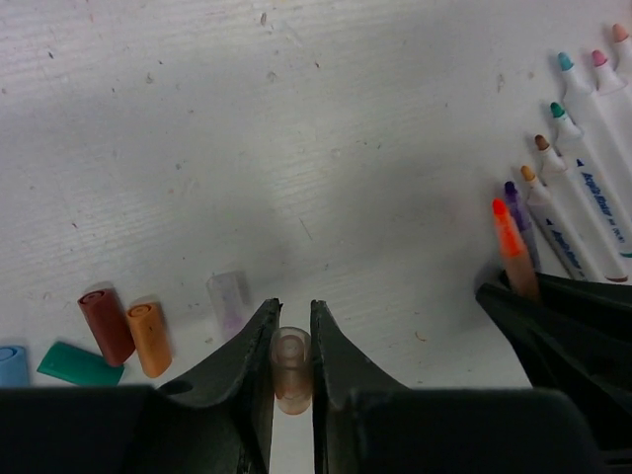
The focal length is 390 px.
Prompt: Using depth, how far is the surface at x=114, y=49 from the surface at x=121, y=133? Reply in plain English.
Response: Looks like 2.7cm.

Prompt: Please tell me the depth of the surface at x=64, y=167 as seen from the camera. Reply in plain English.
Response: 13.5cm.

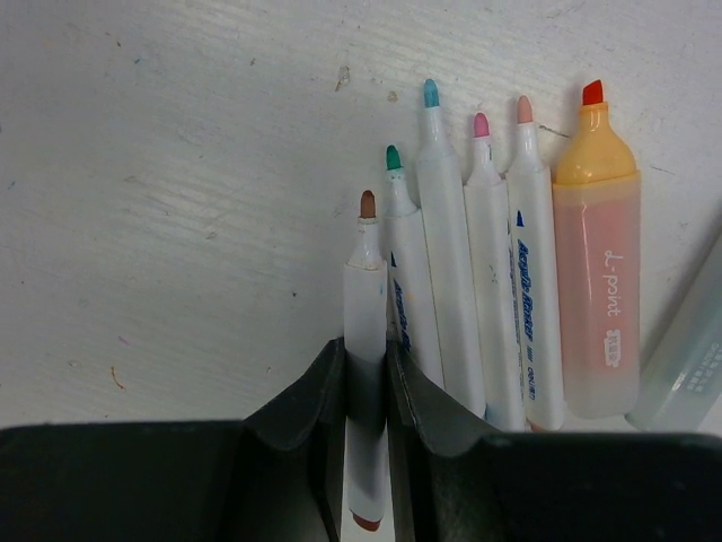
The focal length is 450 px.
Prompt: Using depth, how far is the surface at x=146, y=210 from the surface at x=608, y=90? Reply in plain English.
Response: Looks like 14.4cm.

Prompt: Please tell me the depth of the surface at x=323, y=363 as seen from the camera. Reply in plain English.
Response: 11.7cm.

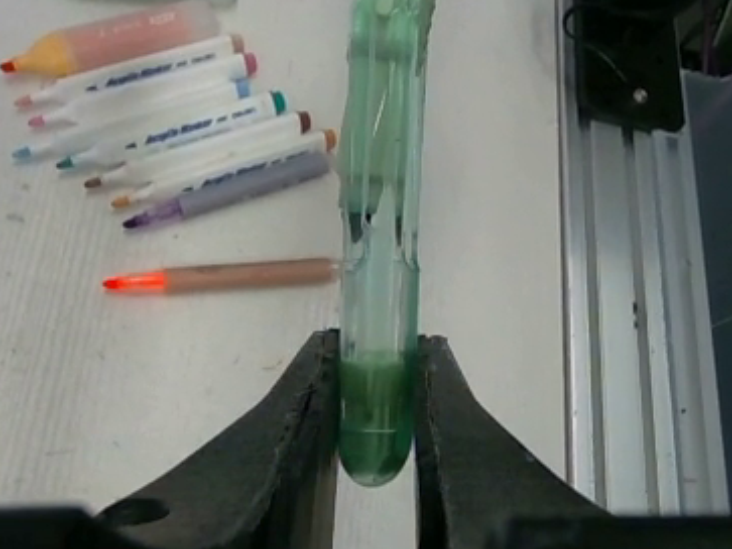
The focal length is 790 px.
Prompt: Using depth, how far is the surface at x=261, y=453 from the surface at x=380, y=457? Reply in plain English.
Response: Looks like 4.2cm.

Prompt: Please tell me the depth of the surface at x=380, y=457 as seen from the camera. Reply in plain English.
Response: 13.0cm.

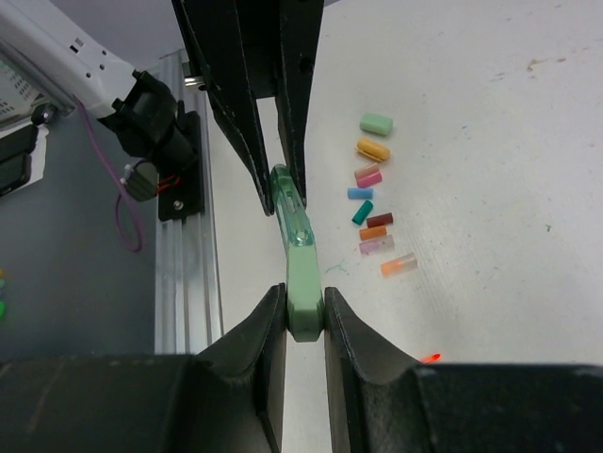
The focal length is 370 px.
Prompt: Using depth, how far is the surface at x=75, y=139 from the surface at x=358, y=249? Reply in plain English.
Response: Looks like 58.1cm.

Prompt: Please tell me the depth of the surface at x=140, y=304 as seen from the camera. Reply in plain English.
Response: 48.1cm.

